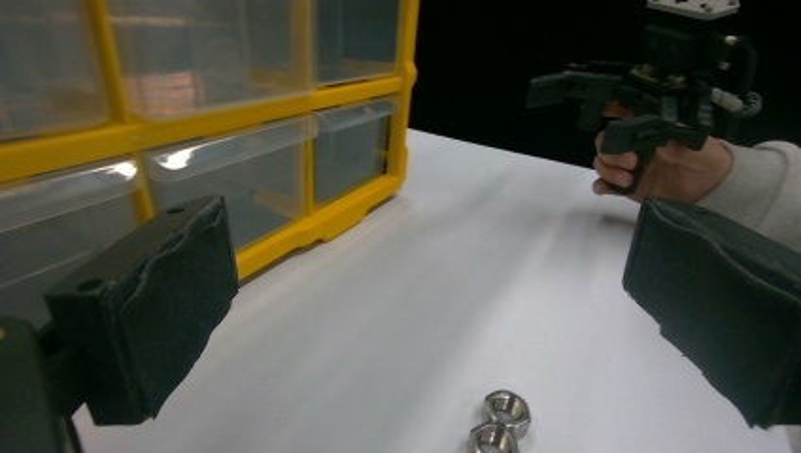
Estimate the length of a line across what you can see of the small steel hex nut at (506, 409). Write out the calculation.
Real size ≈ 2.2 cm
Endpoints: (487, 396), (527, 423)
Apparent size = √((527 − 487)² + (423 − 396)²) = 48 px
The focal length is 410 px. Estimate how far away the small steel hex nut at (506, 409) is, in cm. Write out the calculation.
Distance from the camera = focal length × real size ÷ apparent size = 410 × 2.2 ÷ 48 = 18.8 cm
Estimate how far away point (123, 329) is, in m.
0.060
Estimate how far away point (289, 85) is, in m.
0.259
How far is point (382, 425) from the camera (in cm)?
19.9
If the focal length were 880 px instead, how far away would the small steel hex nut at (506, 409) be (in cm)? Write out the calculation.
Distance from the camera = focal length × real size ÷ apparent size = 880 × 2.2 ÷ 48 = 40.3 cm
